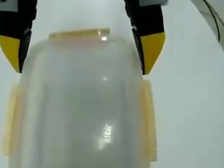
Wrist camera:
Measured in 3D, the distance from pixel [33, 31] to pixel [7, 135] is 0.204 metres.
Compared with pixel [7, 135], pixel [39, 35] is farther from the lens by 0.088 metres.
Taking depth into account, pixel [146, 132] and pixel [77, 139] are 0.065 metres apart.
The scene depth at pixel [4, 49] is 0.109 metres.
distance from pixel [70, 14] to pixel [4, 49] is roughly 0.200 metres
Depth-wise, of pixel [70, 14] and pixel [146, 132], the nearer is pixel [146, 132].
Measured from the camera, the farther of pixel [33, 31] and pixel [77, 139] is pixel [33, 31].
